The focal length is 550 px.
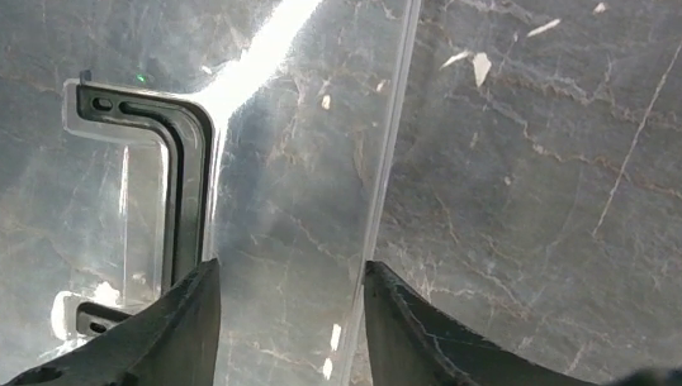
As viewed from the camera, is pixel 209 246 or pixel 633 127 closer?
pixel 633 127

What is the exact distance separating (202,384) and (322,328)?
6.7 centimetres

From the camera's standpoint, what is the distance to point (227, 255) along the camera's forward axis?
6.90 inches

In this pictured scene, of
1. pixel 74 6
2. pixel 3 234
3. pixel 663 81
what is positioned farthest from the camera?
pixel 3 234

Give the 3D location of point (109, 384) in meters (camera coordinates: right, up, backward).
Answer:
(-0.029, -0.024, -0.065)

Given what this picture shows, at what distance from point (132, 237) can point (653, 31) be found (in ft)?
0.53

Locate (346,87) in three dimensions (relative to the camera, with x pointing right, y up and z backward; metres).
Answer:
(0.001, 0.029, -0.155)

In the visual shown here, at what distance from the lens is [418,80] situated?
0.15 m

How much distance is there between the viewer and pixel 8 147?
179 mm

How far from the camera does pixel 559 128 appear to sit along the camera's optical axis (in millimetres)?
149

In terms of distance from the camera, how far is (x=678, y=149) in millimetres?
145

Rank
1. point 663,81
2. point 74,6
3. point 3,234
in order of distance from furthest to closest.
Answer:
point 3,234, point 74,6, point 663,81

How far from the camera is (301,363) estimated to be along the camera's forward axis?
7.14 inches

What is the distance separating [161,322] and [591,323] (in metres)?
0.12

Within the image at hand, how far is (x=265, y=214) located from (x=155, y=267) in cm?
4.6

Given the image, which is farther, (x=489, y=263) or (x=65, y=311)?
(x=65, y=311)

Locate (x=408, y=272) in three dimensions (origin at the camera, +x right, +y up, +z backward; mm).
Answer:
(20, -24, -166)

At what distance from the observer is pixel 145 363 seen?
76 millimetres

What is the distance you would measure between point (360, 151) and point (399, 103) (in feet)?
0.06

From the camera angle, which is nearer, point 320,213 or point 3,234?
point 320,213

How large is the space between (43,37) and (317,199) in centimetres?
10.0

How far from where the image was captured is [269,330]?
18.0 centimetres

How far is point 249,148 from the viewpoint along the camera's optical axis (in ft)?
0.54
